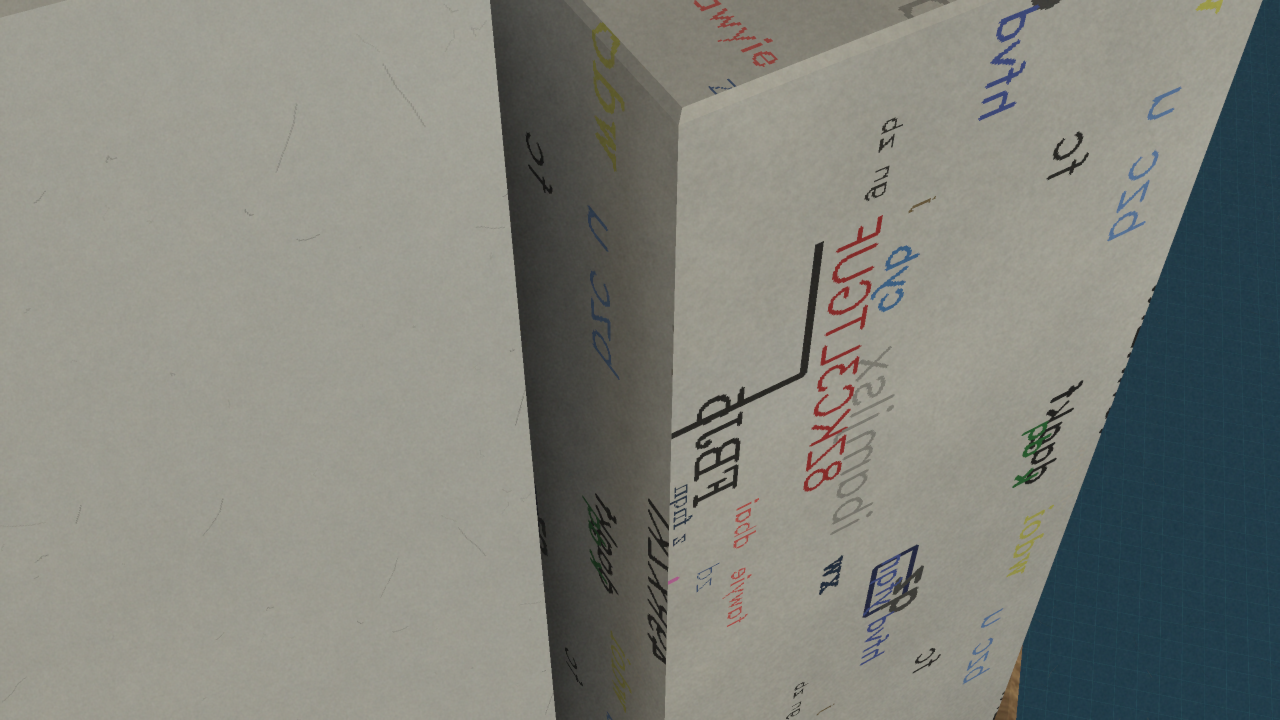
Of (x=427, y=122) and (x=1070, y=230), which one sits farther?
(x=1070, y=230)

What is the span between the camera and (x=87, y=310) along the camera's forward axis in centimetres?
11.4

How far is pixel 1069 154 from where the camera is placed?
0.486ft

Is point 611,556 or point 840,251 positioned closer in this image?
point 840,251

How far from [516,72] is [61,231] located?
4.9 cm

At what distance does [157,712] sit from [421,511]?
3.4cm

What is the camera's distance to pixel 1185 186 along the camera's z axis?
0.542ft

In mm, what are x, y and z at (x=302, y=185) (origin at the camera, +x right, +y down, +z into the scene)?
(-25, -13, 114)

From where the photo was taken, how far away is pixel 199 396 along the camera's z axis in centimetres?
12.5

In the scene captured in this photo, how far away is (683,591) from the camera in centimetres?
16.8

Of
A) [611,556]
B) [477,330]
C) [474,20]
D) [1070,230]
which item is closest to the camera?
[474,20]

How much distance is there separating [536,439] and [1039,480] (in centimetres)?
6.6

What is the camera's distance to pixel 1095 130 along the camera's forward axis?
0.484 ft

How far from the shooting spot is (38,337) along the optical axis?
11.4 cm

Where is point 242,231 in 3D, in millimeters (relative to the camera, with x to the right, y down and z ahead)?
(-30, -10, 115)

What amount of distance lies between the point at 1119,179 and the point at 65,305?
0.102 m

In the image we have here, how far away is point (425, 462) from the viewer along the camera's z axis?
145mm

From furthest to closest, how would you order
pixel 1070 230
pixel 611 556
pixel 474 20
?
1. pixel 611 556
2. pixel 1070 230
3. pixel 474 20

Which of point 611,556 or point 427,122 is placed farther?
point 611,556

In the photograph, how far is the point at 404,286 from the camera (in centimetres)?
12.7

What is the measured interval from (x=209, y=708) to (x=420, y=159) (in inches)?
2.78

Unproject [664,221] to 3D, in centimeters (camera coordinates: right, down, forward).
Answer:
(0.2, -1.1, 12.5)
